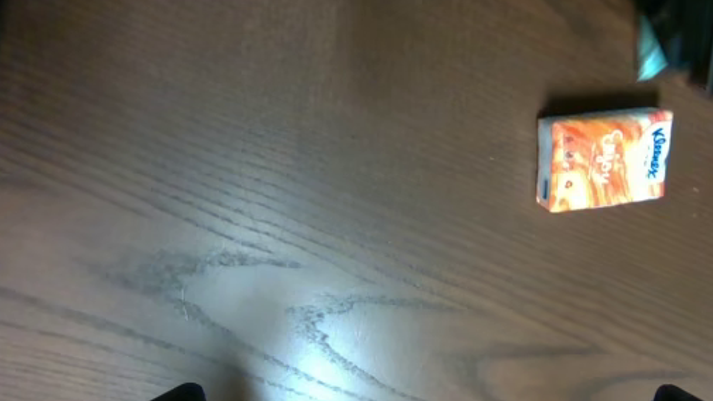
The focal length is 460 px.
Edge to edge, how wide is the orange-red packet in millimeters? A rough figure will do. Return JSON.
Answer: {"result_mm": 53}
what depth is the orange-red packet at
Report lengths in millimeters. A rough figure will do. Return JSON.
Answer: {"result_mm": 258}
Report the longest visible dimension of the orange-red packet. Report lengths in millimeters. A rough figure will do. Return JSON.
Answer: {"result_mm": 76}
